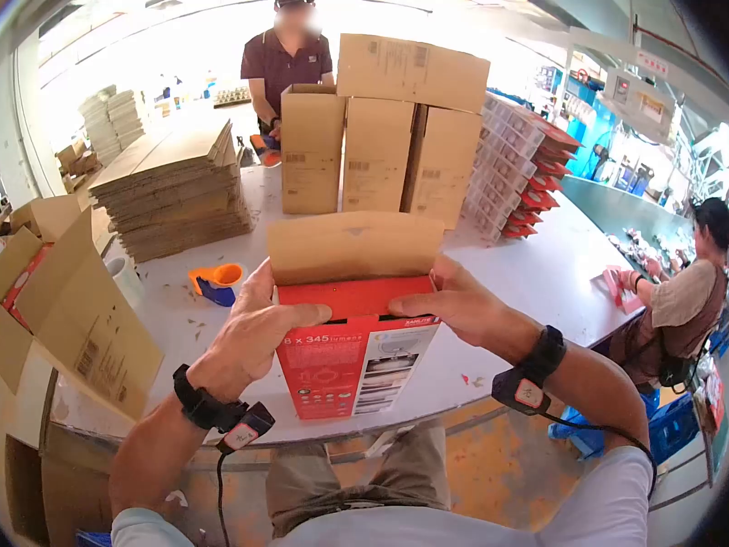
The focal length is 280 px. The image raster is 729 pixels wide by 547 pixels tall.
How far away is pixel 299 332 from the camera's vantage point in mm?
267

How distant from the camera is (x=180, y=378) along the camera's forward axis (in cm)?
21.2

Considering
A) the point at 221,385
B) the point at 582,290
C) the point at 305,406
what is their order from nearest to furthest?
the point at 221,385, the point at 305,406, the point at 582,290

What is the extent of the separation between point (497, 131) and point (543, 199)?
0.271 m

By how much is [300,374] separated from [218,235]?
658 millimetres

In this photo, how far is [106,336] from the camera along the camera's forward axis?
31.9 centimetres

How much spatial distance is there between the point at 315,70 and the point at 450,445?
1810 millimetres

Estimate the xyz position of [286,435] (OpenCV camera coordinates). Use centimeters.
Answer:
(-14.3, 30.2, 44.4)

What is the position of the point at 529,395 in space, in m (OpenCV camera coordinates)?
(0.167, 0.120, 0.225)

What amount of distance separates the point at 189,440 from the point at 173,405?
3.9 centimetres

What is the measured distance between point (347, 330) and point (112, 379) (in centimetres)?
44.8

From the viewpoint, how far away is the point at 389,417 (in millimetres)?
501

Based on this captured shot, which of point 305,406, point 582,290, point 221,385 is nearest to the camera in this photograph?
point 221,385

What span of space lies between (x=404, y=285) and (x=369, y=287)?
4.0cm

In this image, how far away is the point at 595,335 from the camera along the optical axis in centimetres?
67.9

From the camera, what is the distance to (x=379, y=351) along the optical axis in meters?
0.318

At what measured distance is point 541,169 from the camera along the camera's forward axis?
2.333ft

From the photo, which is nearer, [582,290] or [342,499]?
[342,499]

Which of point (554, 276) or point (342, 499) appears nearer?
point (342, 499)

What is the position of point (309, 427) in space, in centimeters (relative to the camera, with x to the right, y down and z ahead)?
(-10.0, 29.1, 46.5)

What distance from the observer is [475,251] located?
893mm

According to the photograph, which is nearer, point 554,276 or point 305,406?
point 305,406

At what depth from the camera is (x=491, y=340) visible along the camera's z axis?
26.1cm
